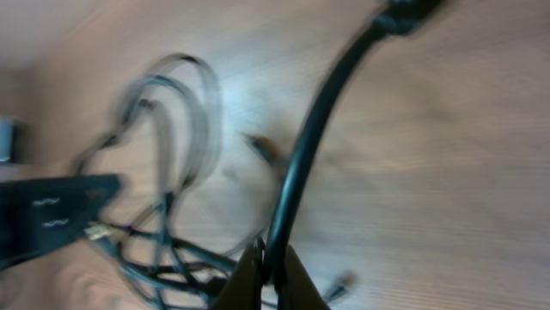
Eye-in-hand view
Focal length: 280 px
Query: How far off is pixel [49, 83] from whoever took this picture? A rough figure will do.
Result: 75 cm
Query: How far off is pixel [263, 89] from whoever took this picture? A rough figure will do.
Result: 38 cm
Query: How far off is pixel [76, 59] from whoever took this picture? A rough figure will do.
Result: 66 cm
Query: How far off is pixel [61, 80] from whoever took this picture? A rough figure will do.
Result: 71 cm
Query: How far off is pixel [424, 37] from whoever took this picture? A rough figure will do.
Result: 27 cm
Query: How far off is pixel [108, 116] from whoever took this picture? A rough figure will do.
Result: 60 cm
